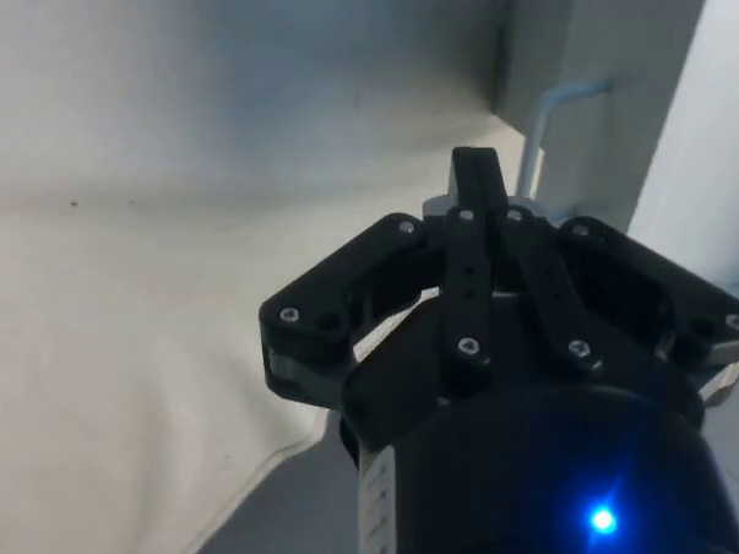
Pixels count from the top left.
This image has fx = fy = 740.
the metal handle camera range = 29.2cm
